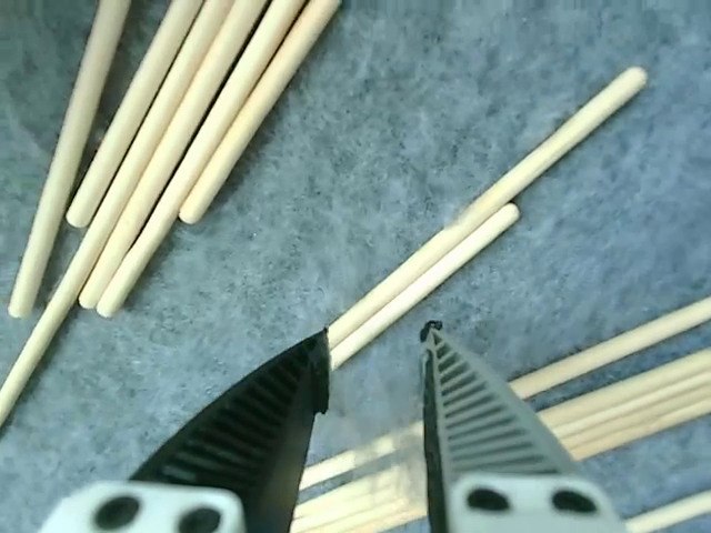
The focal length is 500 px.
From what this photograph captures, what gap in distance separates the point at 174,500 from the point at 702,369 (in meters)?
0.142

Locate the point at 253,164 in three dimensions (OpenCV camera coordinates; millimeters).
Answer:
(-26, -26, 131)

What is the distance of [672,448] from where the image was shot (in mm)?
160

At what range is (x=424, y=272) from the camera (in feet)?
0.451

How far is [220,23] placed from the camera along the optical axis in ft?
0.379

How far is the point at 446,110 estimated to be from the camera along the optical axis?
123mm

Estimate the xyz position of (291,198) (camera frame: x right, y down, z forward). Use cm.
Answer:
(-1.7, -1.8, 13.4)

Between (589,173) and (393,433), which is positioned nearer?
(589,173)

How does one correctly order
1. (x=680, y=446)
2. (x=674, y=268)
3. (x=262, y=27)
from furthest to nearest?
1. (x=680, y=446)
2. (x=674, y=268)
3. (x=262, y=27)

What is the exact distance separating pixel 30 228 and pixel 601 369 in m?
0.171

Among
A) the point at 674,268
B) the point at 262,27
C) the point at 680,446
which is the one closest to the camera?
the point at 262,27

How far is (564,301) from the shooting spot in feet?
0.465

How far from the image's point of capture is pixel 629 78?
0.117 m

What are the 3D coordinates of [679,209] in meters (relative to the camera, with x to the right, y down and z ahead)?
(0.084, -0.015, 0.130)

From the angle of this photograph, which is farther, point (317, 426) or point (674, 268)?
point (317, 426)

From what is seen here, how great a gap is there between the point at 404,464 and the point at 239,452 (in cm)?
9.2

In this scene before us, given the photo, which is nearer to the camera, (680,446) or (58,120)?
(58,120)

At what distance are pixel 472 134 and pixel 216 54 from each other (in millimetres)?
64

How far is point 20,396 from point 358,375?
0.113m

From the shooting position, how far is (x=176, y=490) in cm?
7.5

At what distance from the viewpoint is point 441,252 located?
135mm

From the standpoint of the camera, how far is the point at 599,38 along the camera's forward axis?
0.379 feet

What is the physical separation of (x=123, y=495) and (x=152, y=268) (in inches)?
3.23
